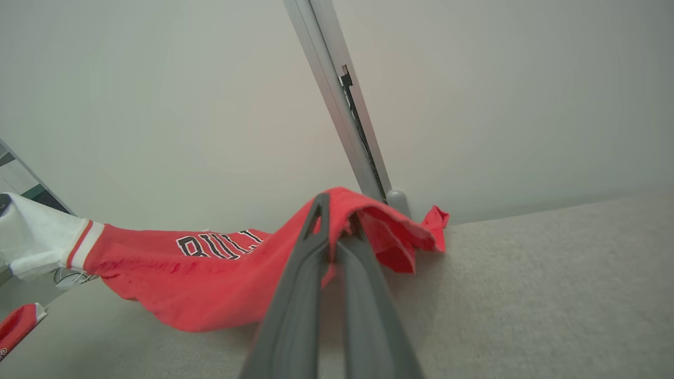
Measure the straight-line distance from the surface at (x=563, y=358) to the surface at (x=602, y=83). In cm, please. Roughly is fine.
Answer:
approx 42 cm
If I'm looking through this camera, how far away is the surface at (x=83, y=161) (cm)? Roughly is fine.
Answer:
Its depth is about 65 cm.
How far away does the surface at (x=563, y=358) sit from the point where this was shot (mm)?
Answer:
Maybe 141 mm.
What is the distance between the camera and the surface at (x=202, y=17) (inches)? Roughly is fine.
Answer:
Its depth is about 16 in.
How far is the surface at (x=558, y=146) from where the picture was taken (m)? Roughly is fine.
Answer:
Depth: 0.42 m.
